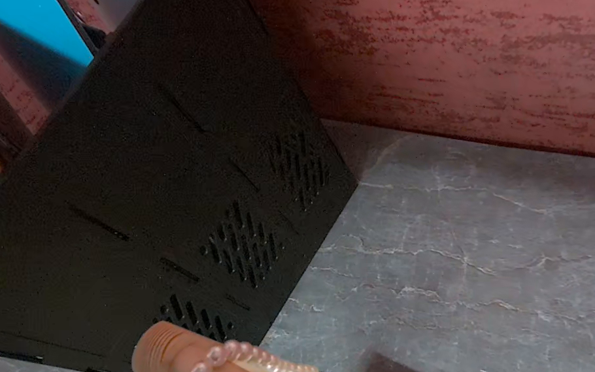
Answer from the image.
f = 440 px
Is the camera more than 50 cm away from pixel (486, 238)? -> no
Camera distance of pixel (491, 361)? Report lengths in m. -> roughly 0.338 m
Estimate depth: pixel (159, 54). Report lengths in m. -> roughly 0.286 m
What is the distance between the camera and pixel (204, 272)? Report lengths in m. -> roughly 0.365 m
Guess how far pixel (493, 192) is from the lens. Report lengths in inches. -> roughly 16.3 in
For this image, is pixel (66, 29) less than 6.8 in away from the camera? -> no
